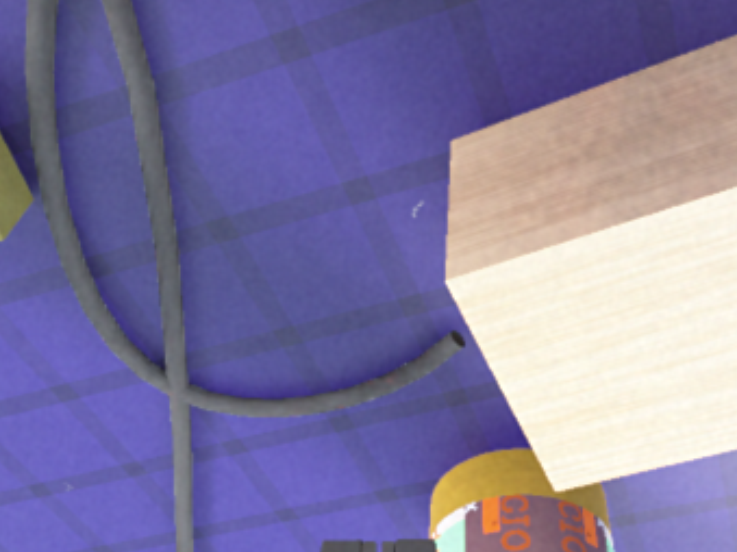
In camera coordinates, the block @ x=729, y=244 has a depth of 12 cm.
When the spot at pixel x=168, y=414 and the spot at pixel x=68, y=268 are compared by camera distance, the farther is the spot at pixel x=168, y=414.
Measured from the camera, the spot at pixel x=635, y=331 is 13 cm away.
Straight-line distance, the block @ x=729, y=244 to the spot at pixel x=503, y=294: 3 cm.
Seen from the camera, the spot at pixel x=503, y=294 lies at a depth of 12 cm.
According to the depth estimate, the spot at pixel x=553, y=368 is 13 cm from the camera.
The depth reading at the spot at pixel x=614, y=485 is 21 cm.
